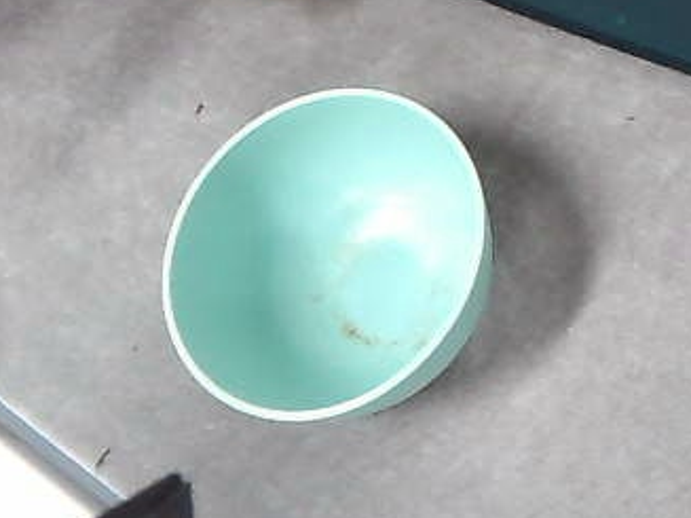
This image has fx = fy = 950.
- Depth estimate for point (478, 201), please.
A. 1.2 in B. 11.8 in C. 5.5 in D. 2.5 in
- B. 11.8 in
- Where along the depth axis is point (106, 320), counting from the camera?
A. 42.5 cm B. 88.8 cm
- A. 42.5 cm
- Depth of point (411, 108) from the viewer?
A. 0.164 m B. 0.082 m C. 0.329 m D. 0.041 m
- C. 0.329 m
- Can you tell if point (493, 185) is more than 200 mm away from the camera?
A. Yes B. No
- A. Yes
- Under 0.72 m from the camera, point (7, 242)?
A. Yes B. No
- A. Yes
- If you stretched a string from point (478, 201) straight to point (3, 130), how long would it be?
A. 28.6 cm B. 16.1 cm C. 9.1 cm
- A. 28.6 cm
